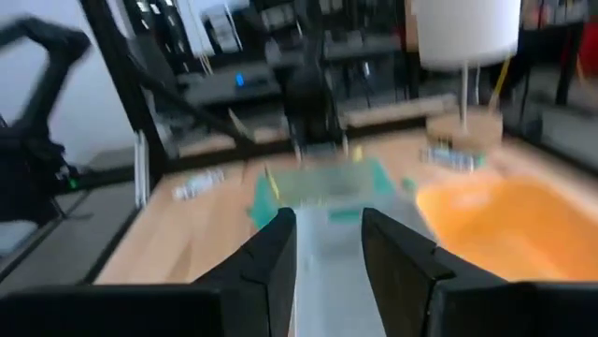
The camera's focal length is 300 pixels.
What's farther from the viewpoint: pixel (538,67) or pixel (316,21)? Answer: pixel (538,67)
